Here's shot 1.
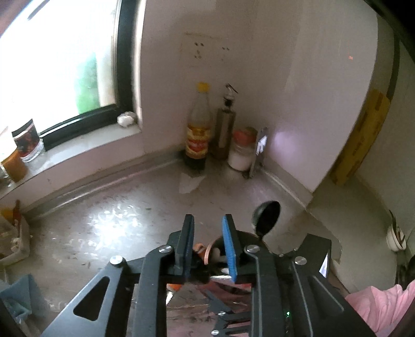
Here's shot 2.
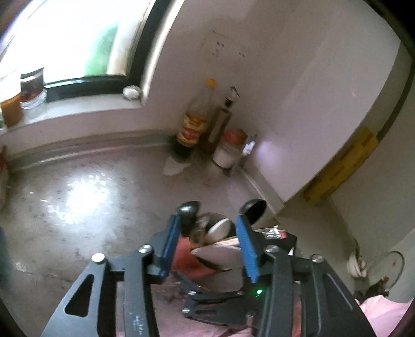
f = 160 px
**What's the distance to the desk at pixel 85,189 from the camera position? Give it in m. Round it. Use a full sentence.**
The desk at pixel 85,189 sits 0.29 m from the camera.

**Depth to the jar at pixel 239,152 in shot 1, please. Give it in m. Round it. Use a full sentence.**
From where the picture was taken, the jar at pixel 239,152 in shot 1 is about 0.46 m away.

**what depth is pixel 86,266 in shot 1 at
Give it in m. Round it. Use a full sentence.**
Pixel 86,266 in shot 1 lies at roughly 0.23 m from the camera.

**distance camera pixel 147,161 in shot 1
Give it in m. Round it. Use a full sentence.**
Pixel 147,161 in shot 1 appears at a camera distance of 0.44 m.

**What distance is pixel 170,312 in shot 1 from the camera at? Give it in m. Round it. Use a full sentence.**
The distance between the lens and pixel 170,312 in shot 1 is 0.20 m.

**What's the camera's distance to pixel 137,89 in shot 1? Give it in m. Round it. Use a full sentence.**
The distance from the camera to pixel 137,89 in shot 1 is 0.31 m.

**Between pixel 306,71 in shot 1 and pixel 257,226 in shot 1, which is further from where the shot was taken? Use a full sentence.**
For pixel 257,226 in shot 1 versus pixel 306,71 in shot 1, the deeper object is pixel 306,71 in shot 1.

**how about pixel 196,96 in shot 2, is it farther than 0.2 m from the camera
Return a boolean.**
true

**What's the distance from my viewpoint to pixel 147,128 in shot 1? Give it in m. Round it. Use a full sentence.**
Pixel 147,128 in shot 1 has a depth from the camera of 0.38 m.

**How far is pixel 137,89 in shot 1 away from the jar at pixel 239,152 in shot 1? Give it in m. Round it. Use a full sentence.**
Pixel 137,89 in shot 1 and the jar at pixel 239,152 in shot 1 sit about 0.33 m from each other.

